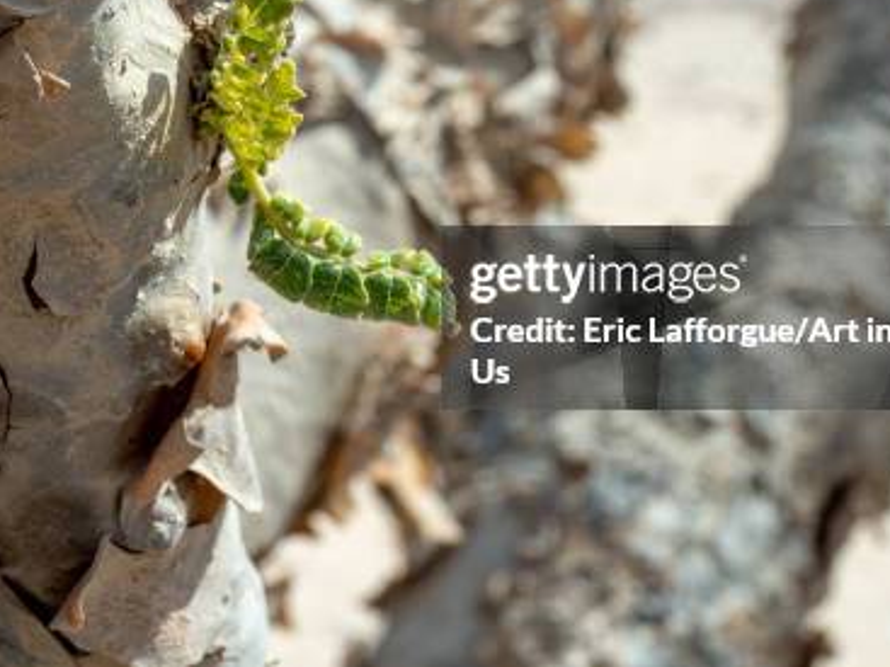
How far does the camera sit from the green sprout at (x=280, y=217) (cm)?
=> The depth is 41.4 cm.
